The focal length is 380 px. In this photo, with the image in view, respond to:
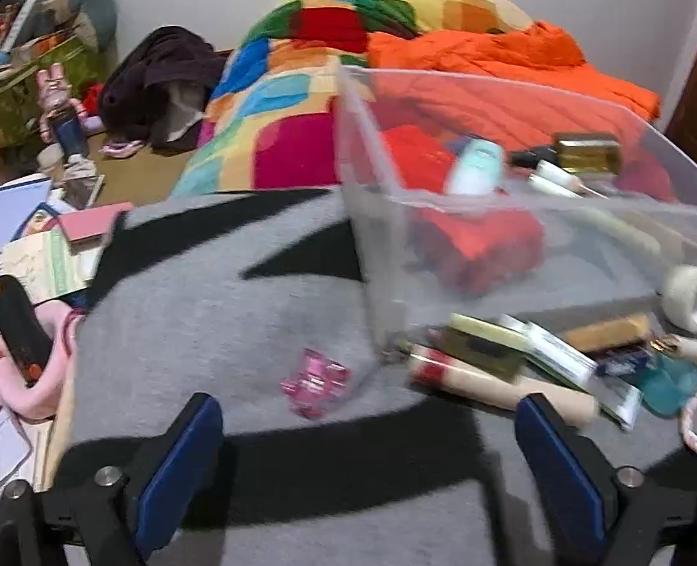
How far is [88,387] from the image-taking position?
0.146 metres

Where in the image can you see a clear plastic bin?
(362, 228)

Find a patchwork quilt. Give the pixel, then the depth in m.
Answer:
[307, 80], 0.553 m

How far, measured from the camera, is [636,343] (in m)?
0.130

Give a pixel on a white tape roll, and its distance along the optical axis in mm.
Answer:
[690, 299], 148 mm

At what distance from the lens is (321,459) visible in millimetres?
129

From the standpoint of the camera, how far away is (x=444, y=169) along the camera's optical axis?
8.40 inches

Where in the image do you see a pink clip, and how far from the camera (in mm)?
(314, 385), 149 mm

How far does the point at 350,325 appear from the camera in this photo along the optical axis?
169 millimetres

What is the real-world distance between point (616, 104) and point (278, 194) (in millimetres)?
296

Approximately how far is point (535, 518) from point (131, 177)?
2.814 feet

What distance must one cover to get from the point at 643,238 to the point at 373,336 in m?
0.142

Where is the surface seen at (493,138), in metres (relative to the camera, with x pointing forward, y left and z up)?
(0.259, -0.109, 0.112)

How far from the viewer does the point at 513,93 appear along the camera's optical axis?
0.234 meters

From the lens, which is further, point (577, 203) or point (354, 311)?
point (354, 311)

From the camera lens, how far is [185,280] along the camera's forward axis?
18.5 centimetres

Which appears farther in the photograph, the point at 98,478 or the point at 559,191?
the point at 559,191

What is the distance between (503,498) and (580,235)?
4.34 inches

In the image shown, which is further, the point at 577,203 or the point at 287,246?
the point at 287,246

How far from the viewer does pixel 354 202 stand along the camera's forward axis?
19.0 centimetres

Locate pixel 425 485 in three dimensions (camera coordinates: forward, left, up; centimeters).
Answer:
(12.2, -2.7, -7.4)

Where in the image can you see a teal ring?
[670, 385]
